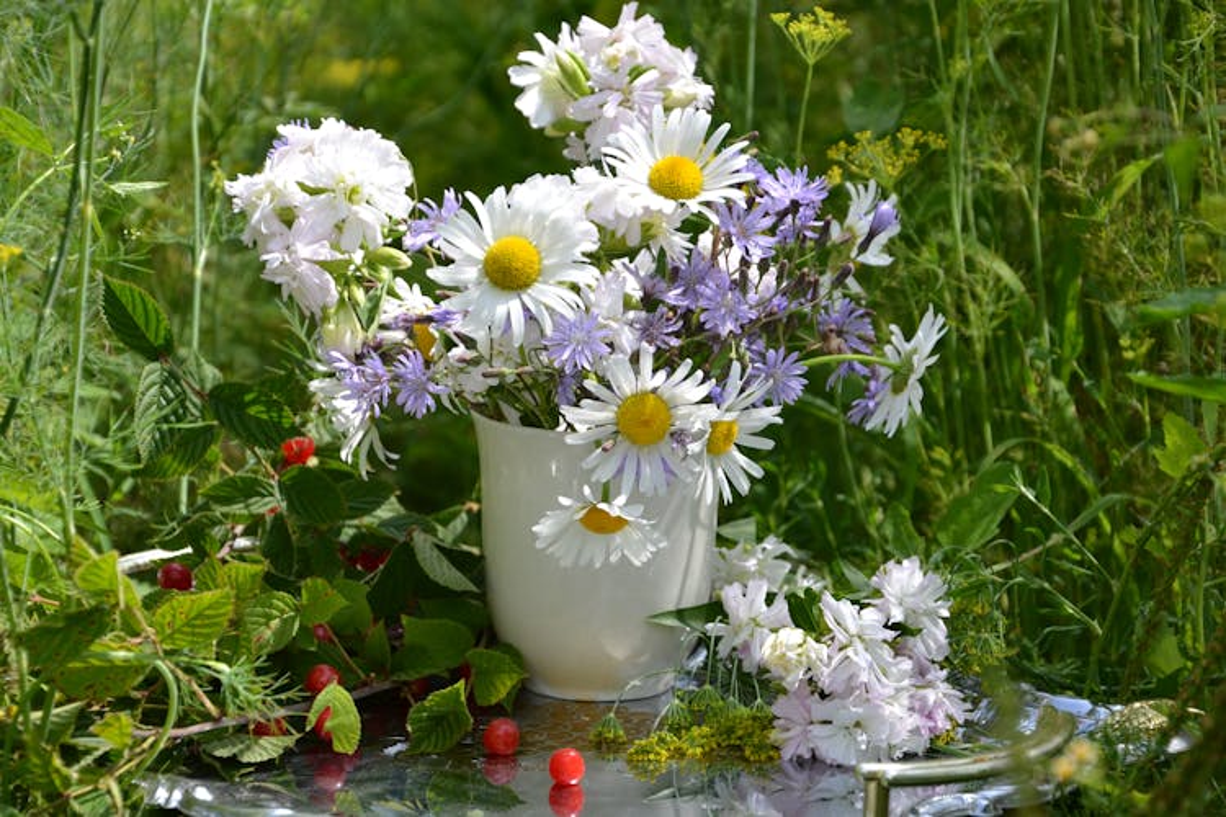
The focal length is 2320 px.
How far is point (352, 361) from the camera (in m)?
0.795
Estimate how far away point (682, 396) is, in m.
0.764
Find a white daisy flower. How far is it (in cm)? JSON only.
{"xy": [514, 263], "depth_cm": 75.8}
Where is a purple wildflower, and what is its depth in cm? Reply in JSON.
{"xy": [847, 337], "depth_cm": 83.3}
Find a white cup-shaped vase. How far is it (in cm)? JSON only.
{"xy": [584, 598], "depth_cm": 82.2}
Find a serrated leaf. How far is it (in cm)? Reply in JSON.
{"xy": [97, 677], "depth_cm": 75.9}
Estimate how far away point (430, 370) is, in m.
0.796
